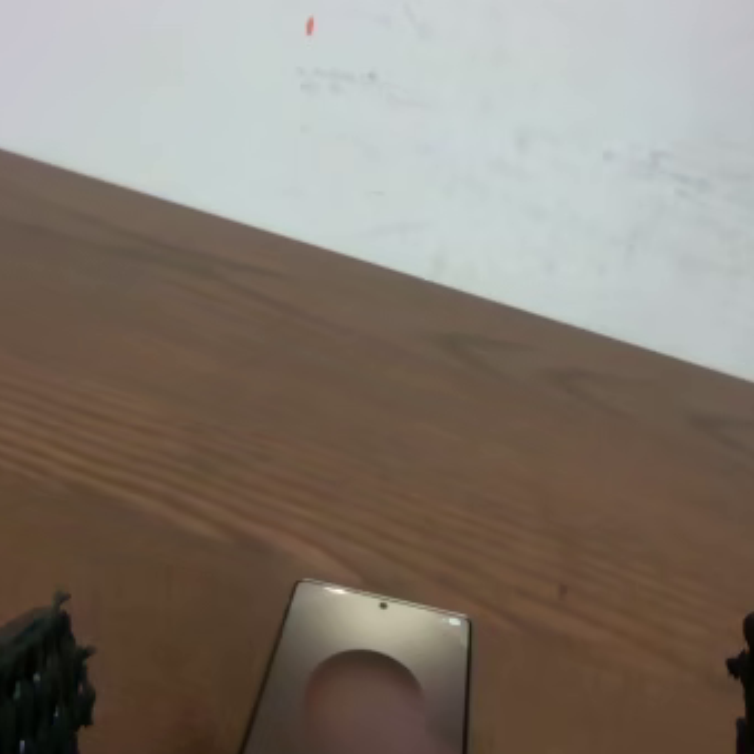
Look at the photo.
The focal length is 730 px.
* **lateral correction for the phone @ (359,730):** Left.
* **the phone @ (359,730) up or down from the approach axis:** Down.
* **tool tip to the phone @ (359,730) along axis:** 11 centimetres.
